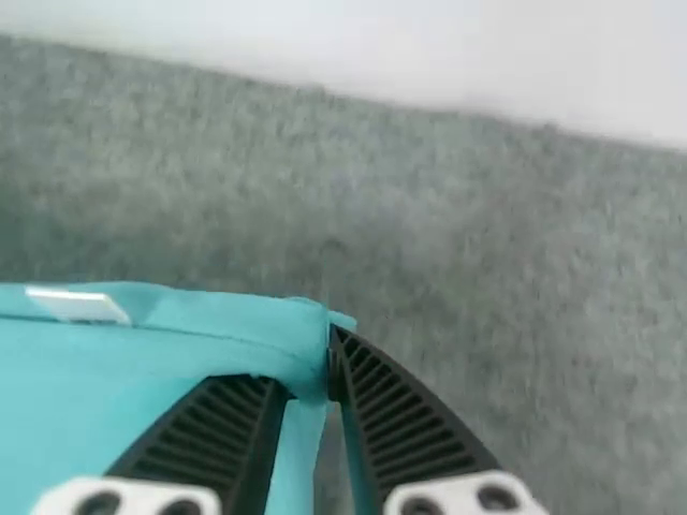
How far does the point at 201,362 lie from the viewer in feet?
0.36

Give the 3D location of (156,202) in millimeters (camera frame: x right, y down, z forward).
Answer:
(-101, -29, 249)

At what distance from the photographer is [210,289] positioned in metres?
0.24

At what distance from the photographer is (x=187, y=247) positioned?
243 mm

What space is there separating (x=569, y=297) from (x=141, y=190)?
0.23 m

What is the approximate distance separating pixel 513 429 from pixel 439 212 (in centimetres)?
11.6

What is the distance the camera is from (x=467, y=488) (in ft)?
0.24

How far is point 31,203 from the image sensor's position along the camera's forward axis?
241 mm

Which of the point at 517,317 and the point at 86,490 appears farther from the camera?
the point at 517,317

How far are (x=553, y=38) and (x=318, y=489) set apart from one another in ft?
0.79

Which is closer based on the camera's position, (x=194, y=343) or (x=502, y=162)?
(x=194, y=343)

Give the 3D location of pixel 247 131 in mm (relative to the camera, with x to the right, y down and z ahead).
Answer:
(-59, -70, 269)

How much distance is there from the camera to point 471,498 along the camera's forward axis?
73 millimetres

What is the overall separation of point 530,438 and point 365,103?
20.0 cm

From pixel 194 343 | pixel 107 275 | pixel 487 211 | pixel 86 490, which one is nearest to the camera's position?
pixel 86 490

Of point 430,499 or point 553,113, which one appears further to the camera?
point 553,113

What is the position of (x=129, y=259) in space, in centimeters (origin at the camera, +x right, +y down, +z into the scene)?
(-11.0, 0.1, 23.8)

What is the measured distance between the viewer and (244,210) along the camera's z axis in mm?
253

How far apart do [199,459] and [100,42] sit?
0.27 meters

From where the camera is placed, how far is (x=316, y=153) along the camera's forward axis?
0.27 m

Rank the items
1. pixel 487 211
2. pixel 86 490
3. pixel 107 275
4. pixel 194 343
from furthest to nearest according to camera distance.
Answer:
1. pixel 487 211
2. pixel 107 275
3. pixel 194 343
4. pixel 86 490

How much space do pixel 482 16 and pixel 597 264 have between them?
0.471 ft

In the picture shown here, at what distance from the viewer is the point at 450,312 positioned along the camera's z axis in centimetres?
24.8
